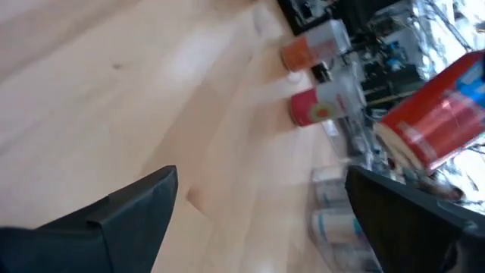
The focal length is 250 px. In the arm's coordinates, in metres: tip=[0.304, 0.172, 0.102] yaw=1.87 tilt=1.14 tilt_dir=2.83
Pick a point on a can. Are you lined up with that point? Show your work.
Can: pixel (323, 42)
Where the gripper would land if lowered vertically: (131, 208)
Offset right in the picture ≈ 0.257 m
Offset up in the picture ≈ 0.327 m
Picture right, in the arm's axes = (cos(yaw), sin(yaw)) = (cos(1.87), sin(1.87)) = (-0.295, 0.956)
Picture up, in the arm's axes = (-sin(yaw), cos(yaw)) = (-0.956, -0.295)
Move = offset right × picture right + offset up × picture up = 0.257 × (-0.295, 0.956) + 0.327 × (-0.956, -0.295) = (-0.388, 0.149) m
New position = tip + move = (0.304, 0.172) + (-0.388, 0.149) = (-0.084, 0.321) m
Distance to move = √((-0.388)² + 0.149²) = 0.416 m
Lined up (within 0.02 m)? 0.416 ≥ 0.02, so no
